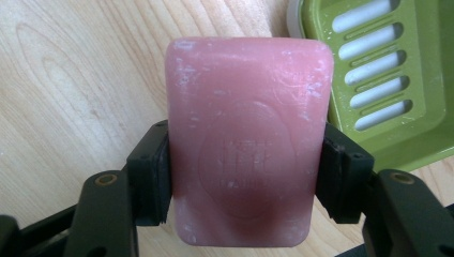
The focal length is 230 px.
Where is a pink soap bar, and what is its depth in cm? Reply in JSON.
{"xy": [246, 133], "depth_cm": 7.4}
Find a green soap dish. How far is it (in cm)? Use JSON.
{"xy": [387, 80], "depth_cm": 15.6}
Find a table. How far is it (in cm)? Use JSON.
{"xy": [80, 80], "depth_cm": 14.8}
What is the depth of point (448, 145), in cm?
14.5
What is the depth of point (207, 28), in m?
0.144
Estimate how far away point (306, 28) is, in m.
0.116
